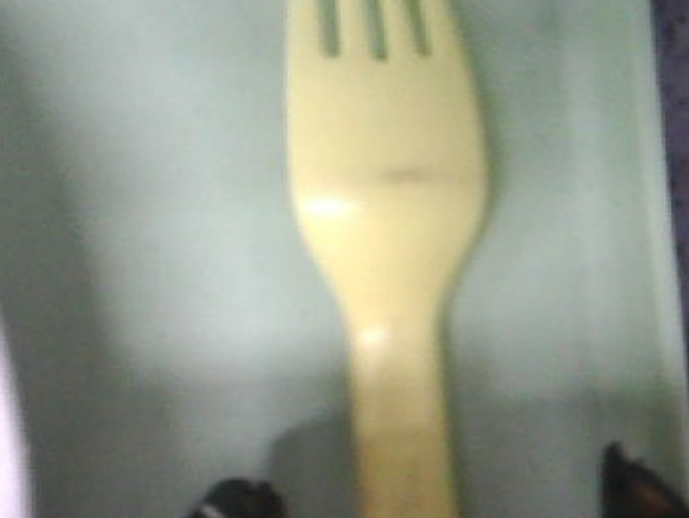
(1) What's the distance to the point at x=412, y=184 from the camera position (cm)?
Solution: 13 cm
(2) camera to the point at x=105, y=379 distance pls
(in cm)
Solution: 13 cm
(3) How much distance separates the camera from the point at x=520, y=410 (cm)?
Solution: 13 cm
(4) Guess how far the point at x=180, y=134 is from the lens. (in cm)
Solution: 14 cm
